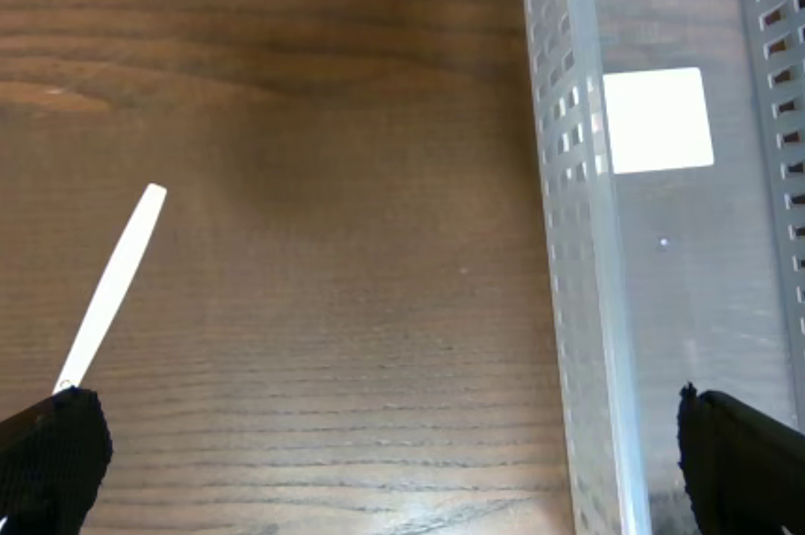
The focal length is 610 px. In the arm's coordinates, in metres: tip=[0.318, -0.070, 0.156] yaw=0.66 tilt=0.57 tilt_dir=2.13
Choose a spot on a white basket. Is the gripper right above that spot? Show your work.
White basket: pixel (766, 279)
Going straight down, the gripper lands at: (358, 331)
Error right in the image ≈ 0.184 m
Error up in the image ≈ 0.023 m
Image right, in the arm's axes = (cos(yaw), sin(yaw)) = (cos(0.66), sin(0.66)) = (0.790, 0.613)
Image up, in the arm's axes = (-sin(yaw), cos(yaw)) = (-0.613, 0.790)
Move = error right × image right + error up × image up = 0.184 × (0.790, 0.613) + 0.023 × (-0.613, 0.790) = (0.131, 0.131) m
Goal = tip + move = (0.318, -0.070) + (0.131, 0.131) = (0.449, 0.061) m
Length of the move = √(0.131² + 0.131²) = 0.185 m
Lined up (within 0.02 m)? 0.185 ≥ 0.02, so no
